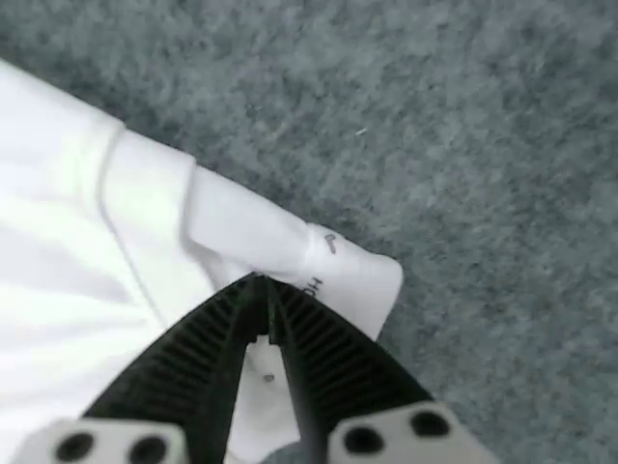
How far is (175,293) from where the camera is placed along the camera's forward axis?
0.119 metres

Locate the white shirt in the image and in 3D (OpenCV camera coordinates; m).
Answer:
(117, 251), at (-0.048, 0.007, 0.114)

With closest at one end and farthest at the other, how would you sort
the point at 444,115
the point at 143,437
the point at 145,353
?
the point at 143,437
the point at 145,353
the point at 444,115

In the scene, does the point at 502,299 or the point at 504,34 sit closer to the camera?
the point at 504,34

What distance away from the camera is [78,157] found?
0.104 metres

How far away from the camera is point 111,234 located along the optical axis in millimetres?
112

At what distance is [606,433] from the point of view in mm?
159

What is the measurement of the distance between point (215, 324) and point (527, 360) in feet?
0.344

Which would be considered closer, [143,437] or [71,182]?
[143,437]

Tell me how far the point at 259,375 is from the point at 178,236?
0.167ft

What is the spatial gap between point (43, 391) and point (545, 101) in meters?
0.161

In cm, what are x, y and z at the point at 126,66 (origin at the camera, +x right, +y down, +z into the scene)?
(-4.3, -3.9, 10.7)

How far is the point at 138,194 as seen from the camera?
0.355 feet

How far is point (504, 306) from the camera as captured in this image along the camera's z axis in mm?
138

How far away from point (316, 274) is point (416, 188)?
0.037 metres

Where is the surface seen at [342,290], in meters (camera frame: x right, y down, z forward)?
(0.011, 0.018, 0.122)

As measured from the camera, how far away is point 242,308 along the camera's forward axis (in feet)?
0.368

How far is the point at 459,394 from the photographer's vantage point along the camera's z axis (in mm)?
146
